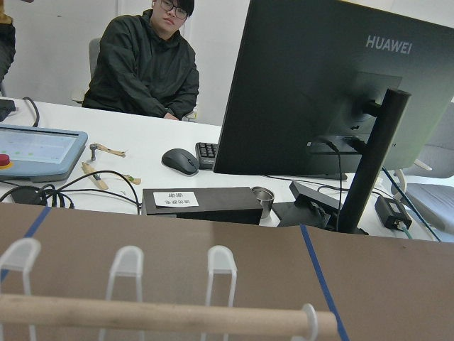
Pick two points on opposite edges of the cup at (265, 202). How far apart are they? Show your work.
Real span ≈ 6.2 cm
Edges: (260, 186), (269, 212)
Span in the image = √((269 − 260)² + (212 − 186)²) = 28 px
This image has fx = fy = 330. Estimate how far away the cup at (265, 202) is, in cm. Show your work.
Depth = focal length × real span ÷ span in the image = 330 × 6.2 ÷ 28 = 73.1 cm
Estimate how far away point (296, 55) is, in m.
0.51
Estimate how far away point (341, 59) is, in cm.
54.1
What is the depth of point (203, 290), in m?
0.40
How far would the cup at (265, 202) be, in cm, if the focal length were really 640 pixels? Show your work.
Depth = focal length × real span ÷ span in the image = 640 × 6.2 ÷ 28 = 141.7 cm
